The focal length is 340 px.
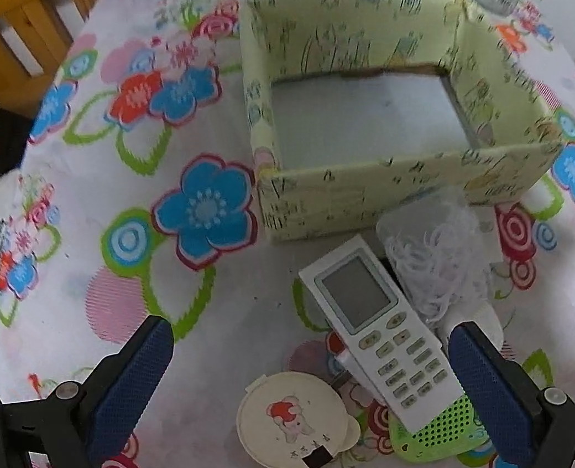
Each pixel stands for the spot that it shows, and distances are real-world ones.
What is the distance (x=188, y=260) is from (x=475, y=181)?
0.675 feet

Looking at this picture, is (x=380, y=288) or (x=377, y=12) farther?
(x=377, y=12)

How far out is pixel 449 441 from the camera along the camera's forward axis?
7.57 inches

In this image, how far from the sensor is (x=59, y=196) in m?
0.262

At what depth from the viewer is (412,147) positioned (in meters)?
0.263

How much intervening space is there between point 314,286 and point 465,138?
0.649 feet

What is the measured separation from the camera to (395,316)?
0.185m

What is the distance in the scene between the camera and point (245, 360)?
8.80 inches

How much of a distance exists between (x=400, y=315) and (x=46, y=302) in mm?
278

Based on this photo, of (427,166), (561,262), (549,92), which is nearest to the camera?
(427,166)

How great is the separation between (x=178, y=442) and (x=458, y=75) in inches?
15.07

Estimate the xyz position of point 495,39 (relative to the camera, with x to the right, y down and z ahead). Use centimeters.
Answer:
(16.2, -15.4, 19.8)

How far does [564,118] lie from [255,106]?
37.4cm

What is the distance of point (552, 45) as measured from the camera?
0.332 m

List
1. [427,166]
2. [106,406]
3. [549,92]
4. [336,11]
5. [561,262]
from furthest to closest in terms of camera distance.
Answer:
[549,92], [561,262], [336,11], [427,166], [106,406]

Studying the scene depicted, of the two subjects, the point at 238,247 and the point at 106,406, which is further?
the point at 238,247

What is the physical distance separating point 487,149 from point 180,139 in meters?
0.238

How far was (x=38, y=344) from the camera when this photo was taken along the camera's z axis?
0.223 metres

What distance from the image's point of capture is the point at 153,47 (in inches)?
12.45

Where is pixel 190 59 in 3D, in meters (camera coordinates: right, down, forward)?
(-0.103, -0.178, 0.307)

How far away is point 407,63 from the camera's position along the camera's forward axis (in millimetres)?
271

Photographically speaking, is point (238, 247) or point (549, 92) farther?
point (549, 92)

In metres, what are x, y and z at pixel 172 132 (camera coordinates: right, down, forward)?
(-0.102, -0.088, 0.279)
